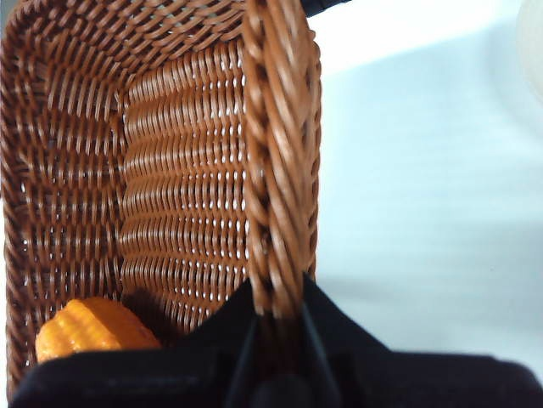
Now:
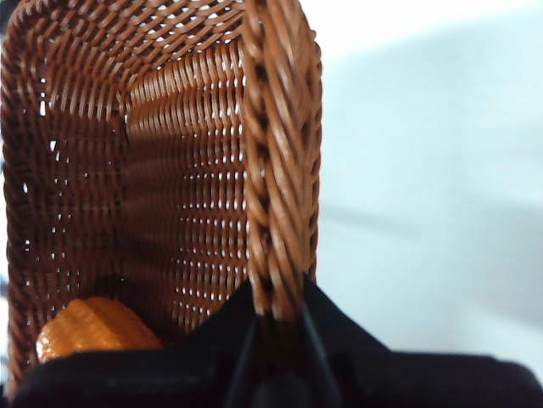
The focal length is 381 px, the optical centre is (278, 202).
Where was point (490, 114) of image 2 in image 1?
[339, 213]
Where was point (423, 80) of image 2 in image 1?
hidden
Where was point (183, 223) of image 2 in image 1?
moved
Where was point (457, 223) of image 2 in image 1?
hidden
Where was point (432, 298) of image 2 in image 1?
hidden
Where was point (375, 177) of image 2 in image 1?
hidden
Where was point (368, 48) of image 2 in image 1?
hidden
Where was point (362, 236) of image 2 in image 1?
hidden
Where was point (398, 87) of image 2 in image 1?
hidden
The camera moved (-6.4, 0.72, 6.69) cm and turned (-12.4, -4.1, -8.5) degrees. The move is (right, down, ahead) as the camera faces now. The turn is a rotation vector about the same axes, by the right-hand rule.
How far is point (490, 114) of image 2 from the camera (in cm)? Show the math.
Same point in image 1: (339, 213)
Lens distortion: small
Without the rotation = (339, 213) rotated by (12.4, 4.1, 8.5) degrees = (372, 141)
Parallax in x = 372 - 490 = -118 px
Pixels from centre = 372 - 278 = 94 px
Depth = (focal length × move right - pixels from centre × move ahead) / parallax = (381 × (-6.4) - 94 × 6.69) / (-118) = (-2438.4 - 628.86) / (-118) = -3067.26 / (-118) = 26.0 cm
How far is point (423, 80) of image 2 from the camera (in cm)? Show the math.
Same point in image 1: hidden, so can't triangulate
Estimated depth ≈ 29.9 cm
